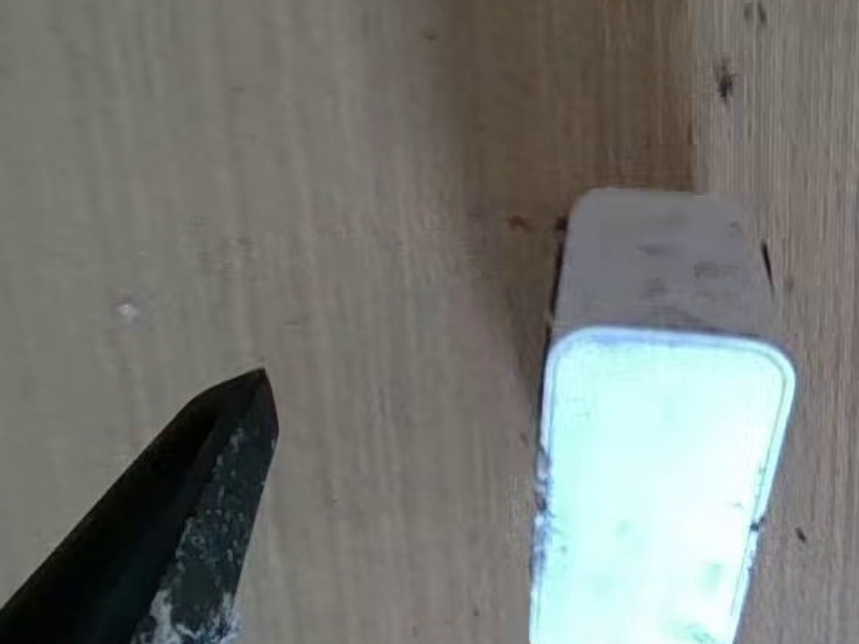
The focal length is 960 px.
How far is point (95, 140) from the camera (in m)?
0.162
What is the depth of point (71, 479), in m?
0.180
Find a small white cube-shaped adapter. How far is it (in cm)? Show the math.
Position in the image: (666, 392)
Edges: (541, 419), (778, 453)
Span in pixels = sqrt((778 - 541)^2 + (453 - 419)^2) = 239 px
Real span ≈ 2.7 cm
Distance from the camera = focal length * real span / span in pixels = 960 * 2.7 / 239 = 10.8 cm
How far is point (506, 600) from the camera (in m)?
0.183
